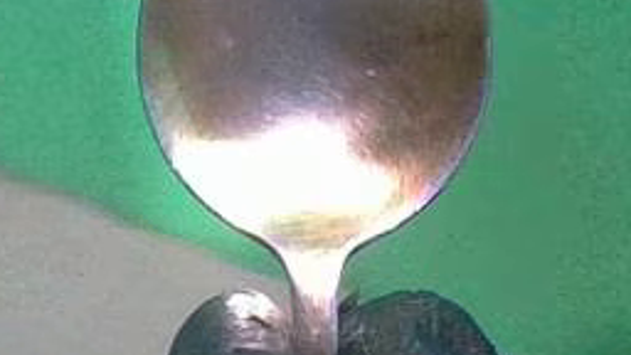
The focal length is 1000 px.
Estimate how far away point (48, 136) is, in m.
0.419
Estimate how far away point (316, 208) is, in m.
0.107
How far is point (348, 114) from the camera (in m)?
0.109
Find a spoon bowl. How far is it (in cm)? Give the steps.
Position in the image: (309, 18)
Opposite edges: (189, 187), (487, 34)
Size in pixels = sqrt((487 - 189)^2 + (187 - 34)^2) = 335 px
Real size: about 3.7 cm
Depth = focal length * real size / size in pixels = 1000 * 3.7 / 335 = 11.0 cm
